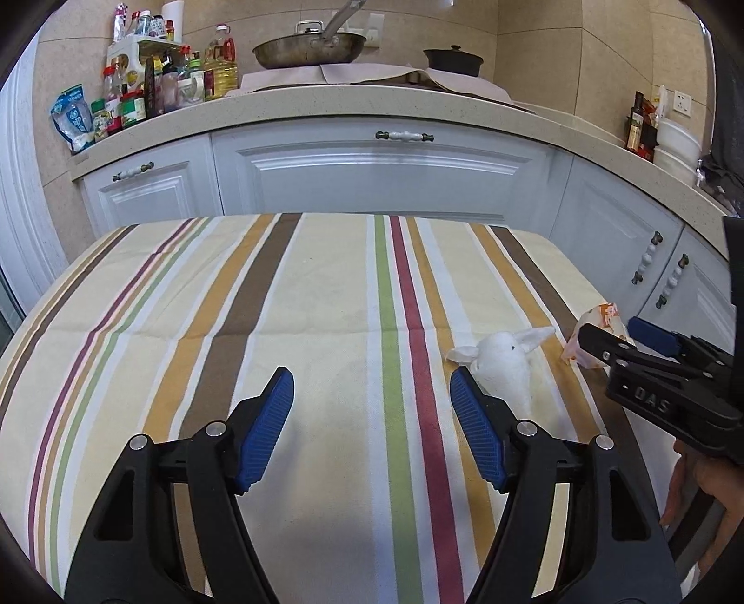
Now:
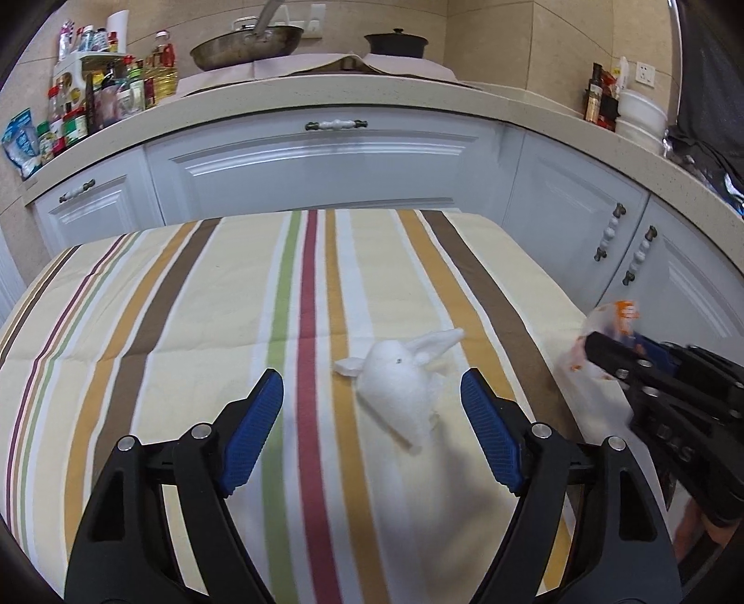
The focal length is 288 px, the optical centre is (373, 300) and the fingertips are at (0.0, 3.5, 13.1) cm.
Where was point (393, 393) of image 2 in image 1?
[508, 375]
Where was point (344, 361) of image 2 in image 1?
[456, 349]
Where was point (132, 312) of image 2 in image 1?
[218, 294]
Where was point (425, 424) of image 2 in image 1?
[528, 401]
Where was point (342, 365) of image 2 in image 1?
[459, 352]
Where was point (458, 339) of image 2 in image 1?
[550, 336]
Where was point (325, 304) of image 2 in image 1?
[426, 302]
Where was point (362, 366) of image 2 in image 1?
[478, 353]
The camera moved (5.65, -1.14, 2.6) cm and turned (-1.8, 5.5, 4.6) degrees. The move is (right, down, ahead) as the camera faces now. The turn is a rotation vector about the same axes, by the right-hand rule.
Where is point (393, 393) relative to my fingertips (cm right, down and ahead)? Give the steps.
Match in image 1: (508, 375)
Lens distortion: too large to triangulate
Depth by eye ≈ 13.1 cm
Right of the camera ≈ 1.0 cm
Down from the camera ≈ 4.4 cm
Offset = (right, down, depth) - fingertips = (1.0, 4.4, 13.1) - (0.0, 3.5, 13.1) = (1.0, 0.9, 0.0) cm
Between the fingers? yes
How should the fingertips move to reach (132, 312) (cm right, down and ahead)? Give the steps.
Match in image 1: (218, 294)
Lens distortion: too large to triangulate
Depth by eye ≈ 19.2 cm
Right of the camera ≈ -21.9 cm
Down from the camera ≈ 1.1 cm
Offset = (right, down, depth) - fingertips = (-21.9, 1.1, 19.2) - (0.0, 3.5, 13.1) = (-21.9, -2.4, 6.1) cm
Between the fingers? no
